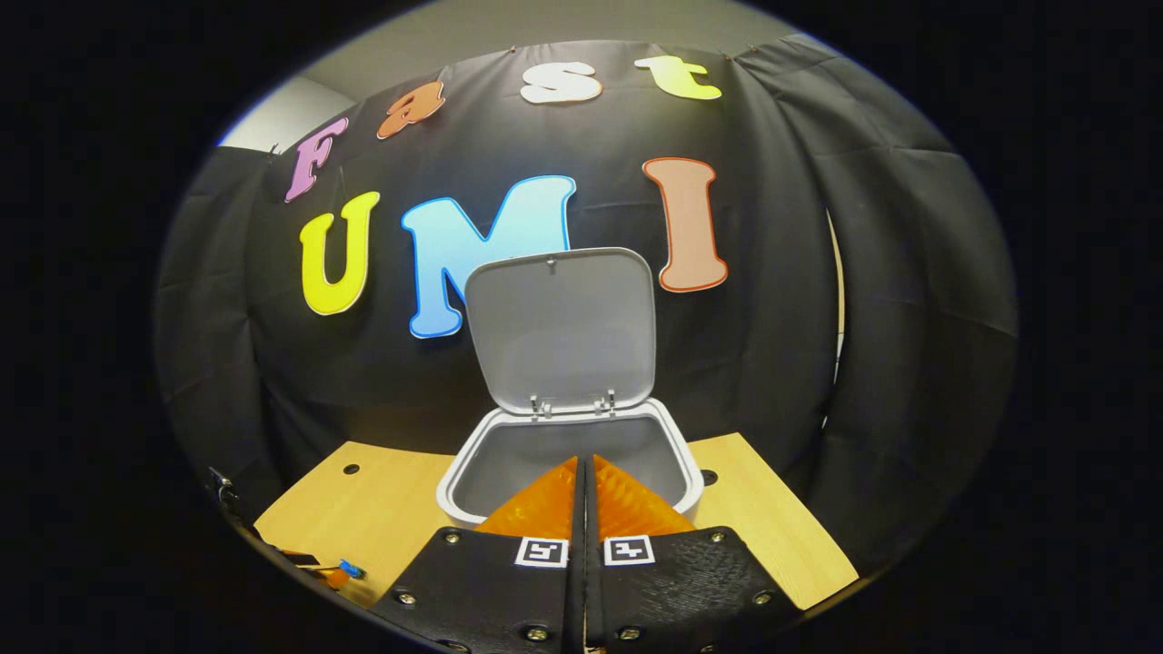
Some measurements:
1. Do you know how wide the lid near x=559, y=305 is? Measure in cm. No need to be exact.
19
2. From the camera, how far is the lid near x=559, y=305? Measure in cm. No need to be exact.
28
